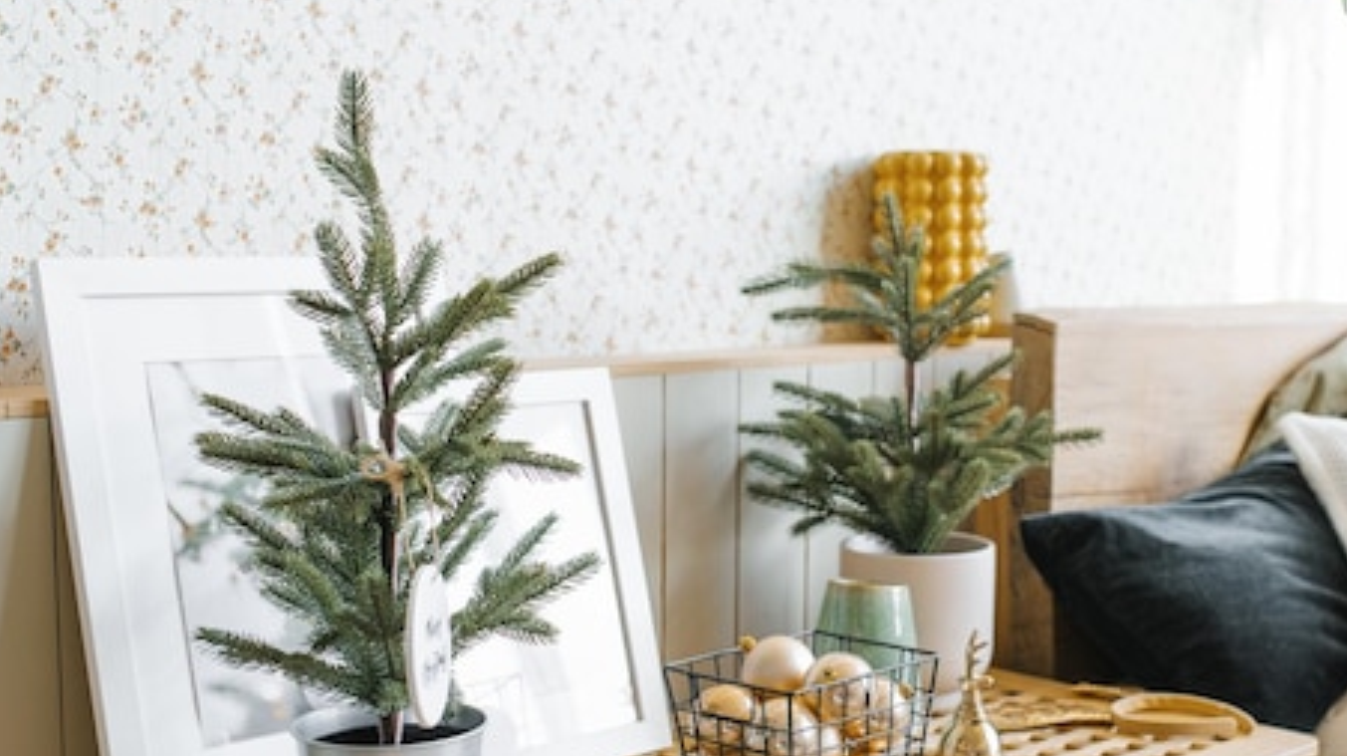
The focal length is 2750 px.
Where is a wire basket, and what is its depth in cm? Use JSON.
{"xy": [804, 745], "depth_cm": 193.3}
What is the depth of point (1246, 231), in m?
3.212
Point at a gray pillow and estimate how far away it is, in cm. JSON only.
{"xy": [1217, 593], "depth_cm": 237.3}
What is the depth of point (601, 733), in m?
2.156
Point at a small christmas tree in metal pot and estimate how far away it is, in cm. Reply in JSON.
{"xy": [389, 545], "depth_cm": 182.0}
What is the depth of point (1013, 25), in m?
2.785
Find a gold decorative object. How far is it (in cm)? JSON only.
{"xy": [939, 213], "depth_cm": 256.1}
